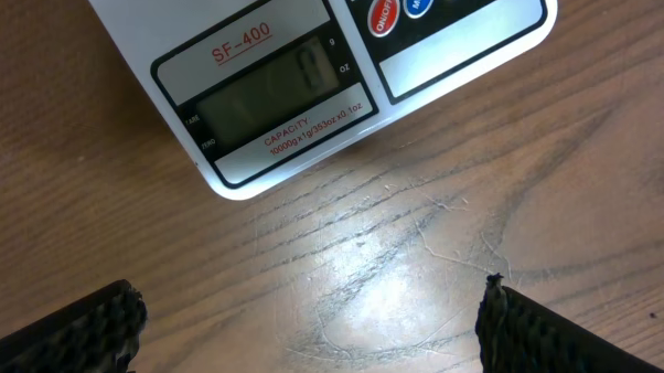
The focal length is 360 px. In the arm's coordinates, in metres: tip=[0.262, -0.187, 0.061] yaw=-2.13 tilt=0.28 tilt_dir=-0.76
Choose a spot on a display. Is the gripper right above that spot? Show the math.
Display: pixel (253, 104)
Going straight down, the gripper lands at: (302, 223)
Error right in the picture ≈ -0.020 m
Error up in the picture ≈ 0.054 m
Picture right, in the arm's axes = (cos(yaw), sin(yaw)) = (cos(-2.13), sin(-2.13)) = (-0.531, -0.848)
Picture up, in the arm's axes = (-sin(yaw), cos(yaw)) = (0.848, -0.531)
Move = error right × picture right + error up × picture up = -0.020 × (-0.531, -0.848) + 0.054 × (0.848, -0.531) = (0.056, -0.012) m
New position = tip + move = (0.262, -0.187) + (0.056, -0.012) = (0.318, -0.199) m
Length of the move = √(0.056² + (-0.012)²) = 0.057 m
Lined up (within 0.02 m)? 0.057 ≥ 0.02, so no
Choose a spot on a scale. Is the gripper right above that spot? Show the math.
Scale: pixel (280, 65)
Going straight down, the gripper lands at: (302, 223)
Error right in the picture ≈ -0.009 m
Error up in the picture ≈ 0.067 m
Picture right, in the arm's axes = (cos(yaw), sin(yaw)) = (cos(-2.13), sin(-2.13)) = (-0.531, -0.848)
Picture up, in the arm's axes = (-sin(yaw), cos(yaw)) = (0.848, -0.531)
Move = error right × picture right + error up × picture up = -0.009 × (-0.531, -0.848) + 0.067 × (0.848, -0.531) = (0.062, -0.028) m
New position = tip + move = (0.262, -0.187) + (0.062, -0.028) = (0.324, -0.215) m
Length of the move = √(0.062² + (-0.028)²) = 0.068 m
Lined up (within 0.02 m)? 0.068 ≥ 0.02, so no
